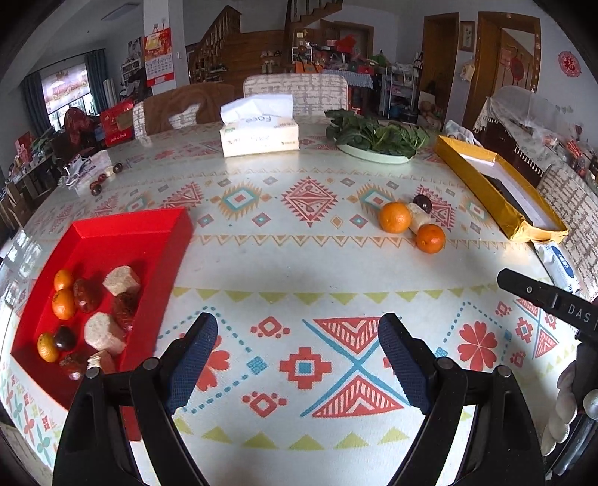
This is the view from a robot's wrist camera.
I want to know how far pixel (299, 68) is from the camera. Report lengths in metres. A rough figure will do.
1.9
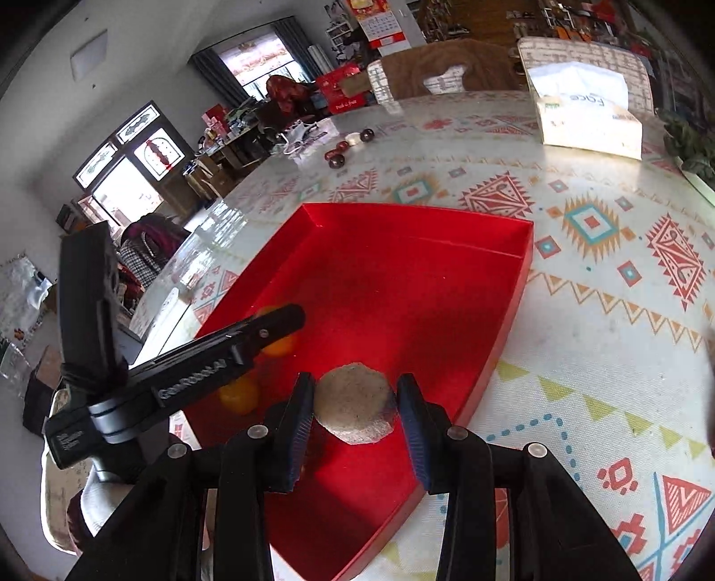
I want to know how far pixel (510, 173) is from the camera. Report lengths in metres. A rough figure will do.
0.2
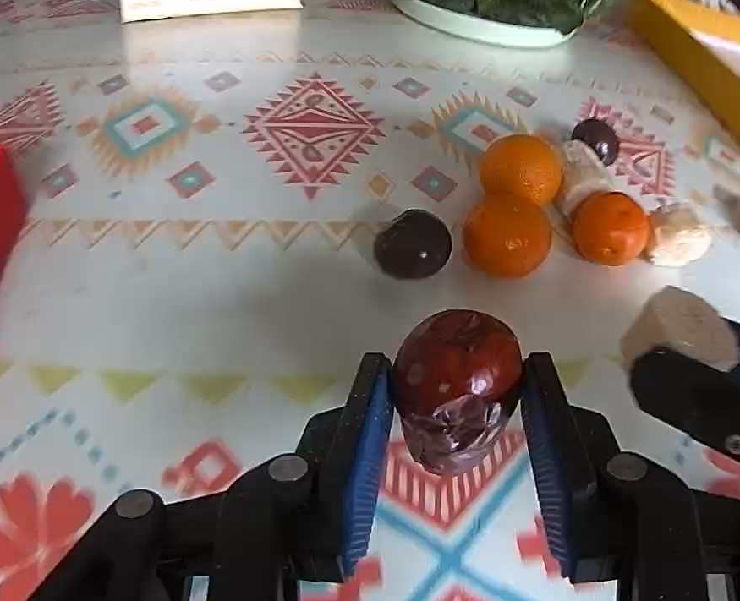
I want to know how far pixel (676, 40) is from the camera. Report lengths in metres. A rough figure will do.
0.4
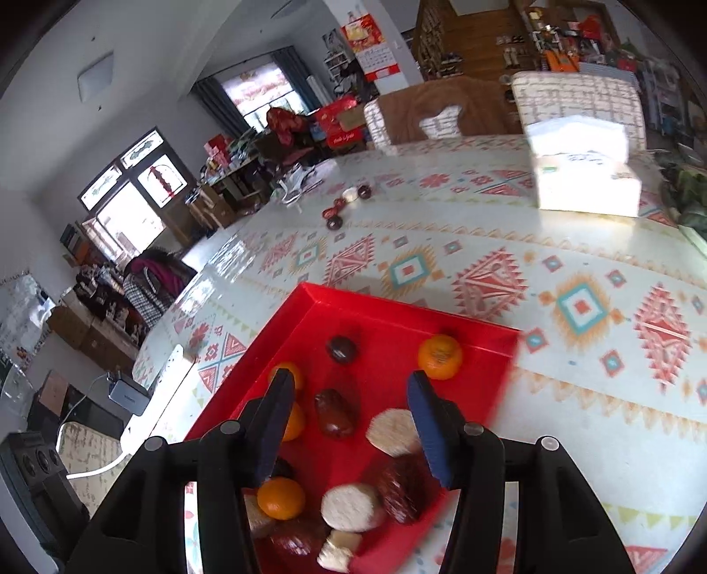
I want to know how far pixel (197, 232) is from the camera. Report lengths in metres. A rough figure will do.
4.3
